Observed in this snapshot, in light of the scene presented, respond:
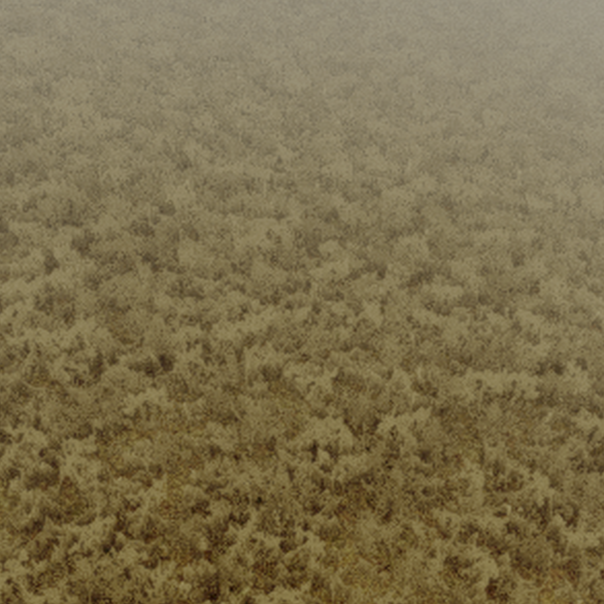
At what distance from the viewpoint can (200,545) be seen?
269 inches

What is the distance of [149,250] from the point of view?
11.2 m

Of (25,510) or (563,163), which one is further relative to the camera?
(563,163)

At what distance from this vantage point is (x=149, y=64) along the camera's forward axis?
1800 centimetres

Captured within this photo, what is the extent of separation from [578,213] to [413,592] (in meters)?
9.63

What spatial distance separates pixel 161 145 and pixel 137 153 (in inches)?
21.8

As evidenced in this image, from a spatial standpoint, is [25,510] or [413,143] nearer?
[25,510]

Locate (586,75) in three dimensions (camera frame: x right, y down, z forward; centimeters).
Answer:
(888, -693, 2055)

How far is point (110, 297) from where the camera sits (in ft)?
33.4

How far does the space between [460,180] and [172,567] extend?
373 inches

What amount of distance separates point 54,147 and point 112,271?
3907mm

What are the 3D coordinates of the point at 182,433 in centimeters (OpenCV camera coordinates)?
(-146, 170, 844)

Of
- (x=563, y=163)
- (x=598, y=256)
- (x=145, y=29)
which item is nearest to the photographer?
(x=598, y=256)

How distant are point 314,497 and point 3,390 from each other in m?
4.05

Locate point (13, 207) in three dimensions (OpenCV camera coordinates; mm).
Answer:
(-4491, -1392, 11688)

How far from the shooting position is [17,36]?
1792 cm

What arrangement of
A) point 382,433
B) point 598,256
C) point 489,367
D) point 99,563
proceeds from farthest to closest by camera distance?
point 598,256 > point 489,367 > point 382,433 > point 99,563

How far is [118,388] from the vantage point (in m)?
8.48

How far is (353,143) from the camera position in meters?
15.7

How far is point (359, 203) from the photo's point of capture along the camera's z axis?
12685 millimetres

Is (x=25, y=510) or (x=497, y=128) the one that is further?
(x=497, y=128)

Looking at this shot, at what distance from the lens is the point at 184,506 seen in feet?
24.1

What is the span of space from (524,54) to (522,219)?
9.17m
